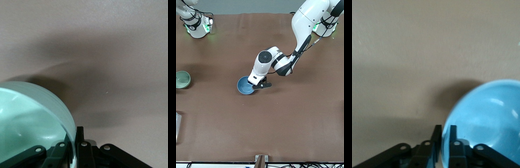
Measured left/right from the fingertips, the bowl at pixel (506,122) sits 8.3 centimetres right.
